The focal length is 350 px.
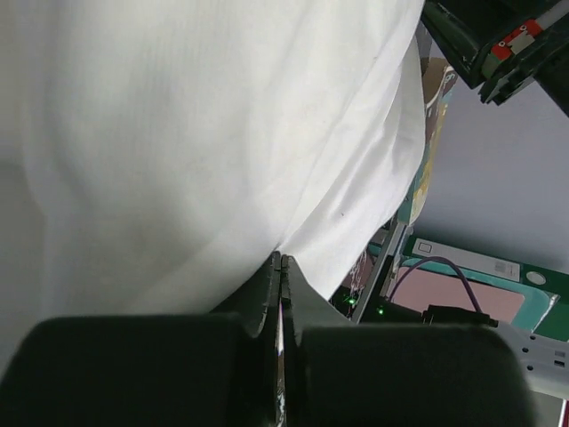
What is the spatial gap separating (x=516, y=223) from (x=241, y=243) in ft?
2.156

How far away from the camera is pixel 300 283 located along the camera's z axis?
108 mm

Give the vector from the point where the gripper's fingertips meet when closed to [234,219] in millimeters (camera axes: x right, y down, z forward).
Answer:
(-16, -18, -31)

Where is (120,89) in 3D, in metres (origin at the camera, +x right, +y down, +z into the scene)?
(-0.036, -0.027, 0.074)

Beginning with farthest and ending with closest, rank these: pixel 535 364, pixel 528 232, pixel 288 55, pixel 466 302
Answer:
pixel 466 302, pixel 528 232, pixel 535 364, pixel 288 55

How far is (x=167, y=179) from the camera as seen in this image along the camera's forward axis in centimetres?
9.3

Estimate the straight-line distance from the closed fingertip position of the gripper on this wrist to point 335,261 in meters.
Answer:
0.053

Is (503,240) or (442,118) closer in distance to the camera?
(442,118)

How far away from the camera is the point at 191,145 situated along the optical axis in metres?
0.095

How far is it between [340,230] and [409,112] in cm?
9.4

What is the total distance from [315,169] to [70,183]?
9.9cm

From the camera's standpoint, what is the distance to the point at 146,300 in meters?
0.099

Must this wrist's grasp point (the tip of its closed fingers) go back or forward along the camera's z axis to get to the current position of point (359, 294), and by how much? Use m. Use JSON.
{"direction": "forward", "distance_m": 0.260}

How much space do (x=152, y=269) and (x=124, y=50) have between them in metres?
0.057

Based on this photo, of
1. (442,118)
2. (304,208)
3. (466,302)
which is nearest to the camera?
(304,208)

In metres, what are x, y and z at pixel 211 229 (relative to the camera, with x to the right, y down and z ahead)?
(-0.024, 0.004, 0.111)

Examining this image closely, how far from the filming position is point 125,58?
0.238ft

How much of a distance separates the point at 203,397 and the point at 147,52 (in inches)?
2.89

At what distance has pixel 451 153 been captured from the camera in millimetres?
596

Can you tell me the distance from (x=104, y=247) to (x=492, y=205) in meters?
0.683

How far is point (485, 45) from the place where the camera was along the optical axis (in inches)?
6.64

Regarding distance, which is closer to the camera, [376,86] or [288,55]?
[288,55]

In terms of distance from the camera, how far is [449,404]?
0.030 metres

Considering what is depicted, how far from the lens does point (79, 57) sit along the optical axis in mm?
66

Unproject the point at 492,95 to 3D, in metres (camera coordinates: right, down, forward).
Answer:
(0.122, -0.072, 0.203)

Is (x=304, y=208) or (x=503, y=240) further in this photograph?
(x=503, y=240)

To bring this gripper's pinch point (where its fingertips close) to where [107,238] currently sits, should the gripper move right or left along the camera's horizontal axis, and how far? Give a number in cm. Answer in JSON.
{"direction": "left", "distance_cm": 4.3}
